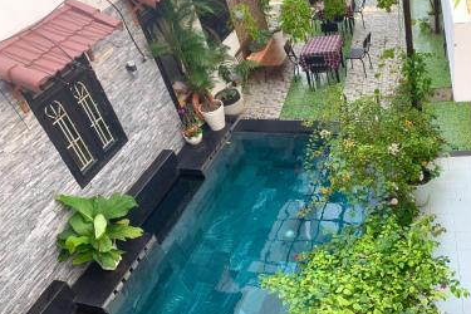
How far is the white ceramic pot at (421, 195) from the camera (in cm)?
789.1
